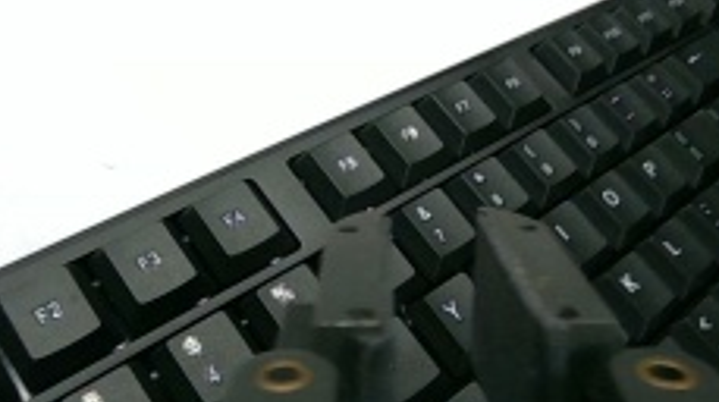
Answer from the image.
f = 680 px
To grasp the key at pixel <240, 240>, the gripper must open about 16 millimetres.
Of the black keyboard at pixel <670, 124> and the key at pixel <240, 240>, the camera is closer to the key.
